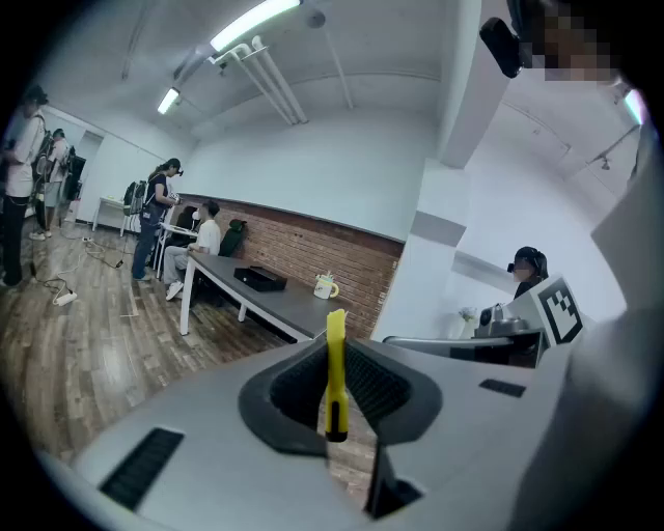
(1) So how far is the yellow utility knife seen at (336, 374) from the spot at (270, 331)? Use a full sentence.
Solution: distance from the yellow utility knife seen at (336, 374) to the spot at (270, 331) is roughly 189 centimeters
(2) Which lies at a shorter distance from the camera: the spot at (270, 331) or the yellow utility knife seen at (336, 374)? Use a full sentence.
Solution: For the spot at (270, 331) versus the yellow utility knife seen at (336, 374), closer to the camera is the yellow utility knife seen at (336, 374).
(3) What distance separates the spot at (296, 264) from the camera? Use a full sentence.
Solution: The spot at (296, 264) is at a depth of 167 centimeters.
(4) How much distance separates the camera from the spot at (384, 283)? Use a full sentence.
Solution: The camera sees the spot at (384, 283) at a depth of 139 centimeters.
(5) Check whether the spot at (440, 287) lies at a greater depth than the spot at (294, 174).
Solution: No
